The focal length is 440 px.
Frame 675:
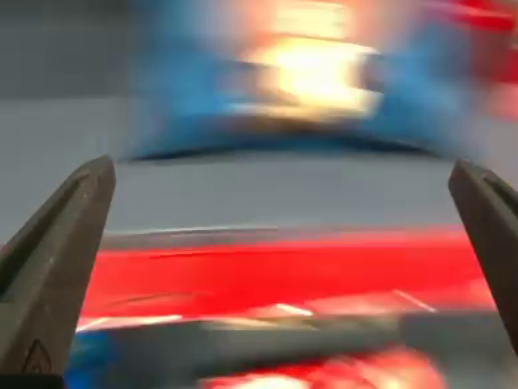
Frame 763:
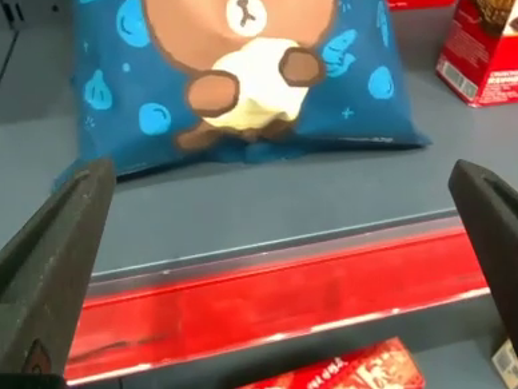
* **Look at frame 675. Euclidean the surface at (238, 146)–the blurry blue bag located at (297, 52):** 0.071 m
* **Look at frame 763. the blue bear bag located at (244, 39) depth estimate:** 0.202 m
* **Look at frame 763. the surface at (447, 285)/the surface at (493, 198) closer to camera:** the surface at (493, 198)
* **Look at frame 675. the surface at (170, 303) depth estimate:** 0.233 m
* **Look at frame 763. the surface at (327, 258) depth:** 0.213 m
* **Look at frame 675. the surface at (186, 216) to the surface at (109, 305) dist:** 0.061 m
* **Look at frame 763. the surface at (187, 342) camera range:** 0.210 m
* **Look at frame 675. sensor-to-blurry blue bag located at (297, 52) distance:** 0.232 m
